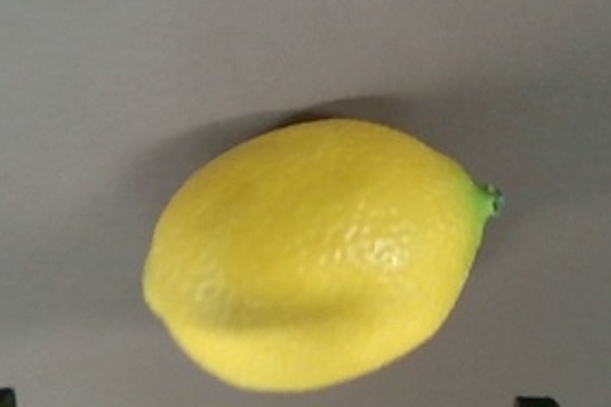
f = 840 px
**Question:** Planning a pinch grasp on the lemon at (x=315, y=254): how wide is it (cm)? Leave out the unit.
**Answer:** 7

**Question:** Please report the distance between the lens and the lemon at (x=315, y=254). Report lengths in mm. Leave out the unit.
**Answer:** 188

